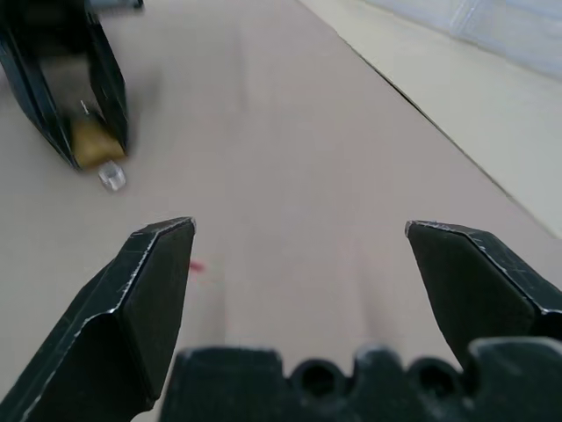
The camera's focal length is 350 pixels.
Compute the depth of the point at 72,155 in camera coordinates.
[1] 7 in
[2] 4 in
[1] 7 in
how far away is the point at 270,112 from the camera in this shot
[1] 18 in
[2] 10 in
[2] 10 in
For this image, determine the depth of the point at 504,49.
[1] 16 in
[2] 35 in
[1] 16 in
